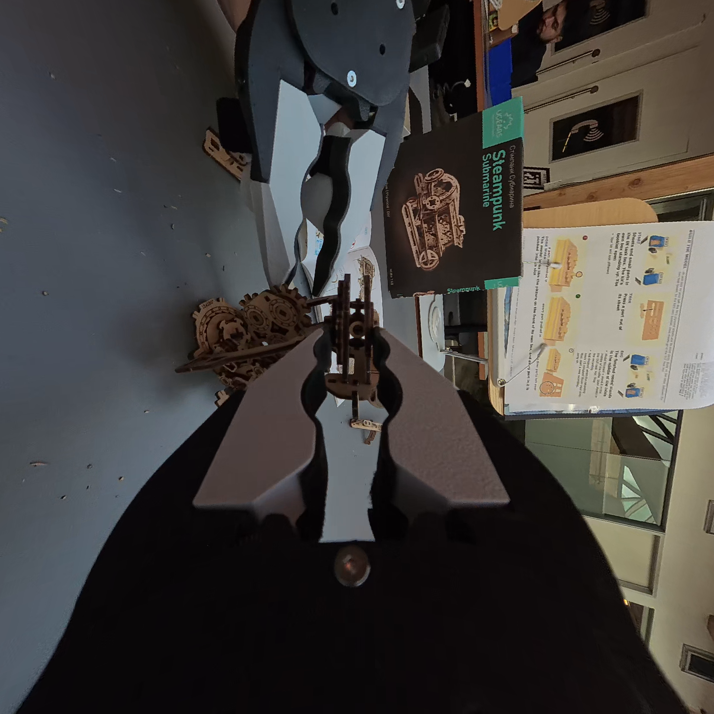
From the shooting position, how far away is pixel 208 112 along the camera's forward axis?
0.192 meters

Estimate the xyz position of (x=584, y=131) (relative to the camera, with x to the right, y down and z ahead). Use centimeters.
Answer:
(265.2, -263.9, 349.9)

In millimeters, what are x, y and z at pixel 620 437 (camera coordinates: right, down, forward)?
(3316, 1015, 3775)

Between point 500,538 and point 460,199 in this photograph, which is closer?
point 500,538

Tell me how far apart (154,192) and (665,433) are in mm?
5177

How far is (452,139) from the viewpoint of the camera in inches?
14.12

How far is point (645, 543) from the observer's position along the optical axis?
12.437 ft

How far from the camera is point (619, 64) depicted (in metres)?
3.238

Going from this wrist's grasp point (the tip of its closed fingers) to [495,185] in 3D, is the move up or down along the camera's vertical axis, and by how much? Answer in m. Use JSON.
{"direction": "up", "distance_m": 0.183}

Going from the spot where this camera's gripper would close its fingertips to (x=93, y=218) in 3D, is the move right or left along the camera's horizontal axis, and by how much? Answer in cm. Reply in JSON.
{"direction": "left", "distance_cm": 12.3}

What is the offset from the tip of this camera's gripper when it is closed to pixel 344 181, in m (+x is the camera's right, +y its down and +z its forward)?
(-0.006, -0.089, 0.021)

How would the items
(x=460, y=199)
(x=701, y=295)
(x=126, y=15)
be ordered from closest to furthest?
1. (x=126, y=15)
2. (x=460, y=199)
3. (x=701, y=295)

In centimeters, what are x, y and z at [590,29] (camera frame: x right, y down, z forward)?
(256.2, -358.9, 328.4)

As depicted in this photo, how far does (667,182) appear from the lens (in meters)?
1.958

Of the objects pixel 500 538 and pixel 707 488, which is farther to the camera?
pixel 707 488

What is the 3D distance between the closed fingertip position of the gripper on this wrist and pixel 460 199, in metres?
0.305

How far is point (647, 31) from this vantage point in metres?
3.095

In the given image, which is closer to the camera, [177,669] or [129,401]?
[177,669]

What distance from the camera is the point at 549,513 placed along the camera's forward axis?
0.062 metres

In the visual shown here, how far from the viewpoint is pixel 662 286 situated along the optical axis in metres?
0.448

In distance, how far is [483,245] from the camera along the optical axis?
14.19 inches

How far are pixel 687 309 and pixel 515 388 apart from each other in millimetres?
266

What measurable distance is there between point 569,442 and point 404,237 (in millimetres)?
4728

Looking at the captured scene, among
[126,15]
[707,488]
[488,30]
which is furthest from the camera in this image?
[707,488]

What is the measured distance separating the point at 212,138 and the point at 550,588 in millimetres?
251

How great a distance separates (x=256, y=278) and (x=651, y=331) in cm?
57.9

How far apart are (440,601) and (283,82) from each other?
0.182 meters
